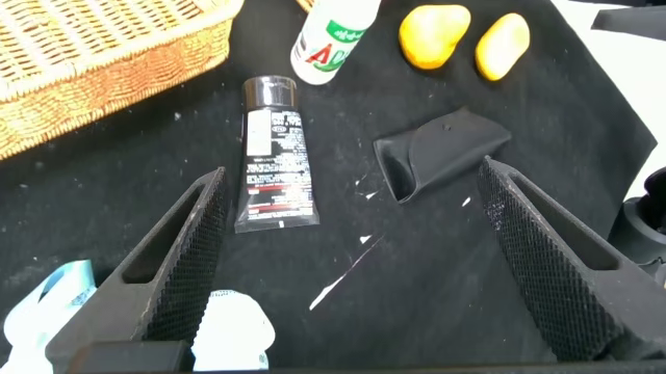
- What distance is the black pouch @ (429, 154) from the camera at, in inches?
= 13.9
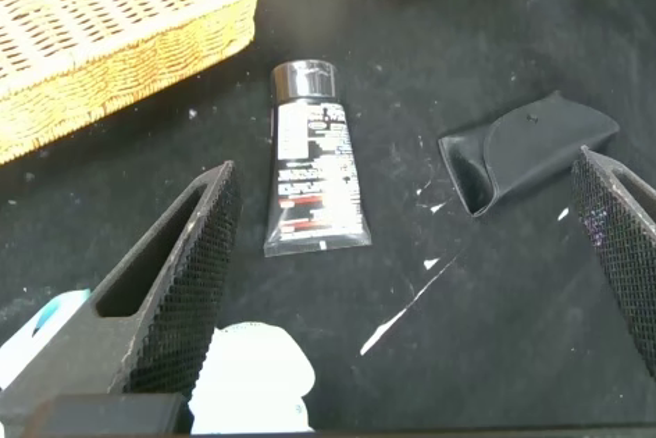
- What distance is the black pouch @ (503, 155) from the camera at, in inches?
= 14.8
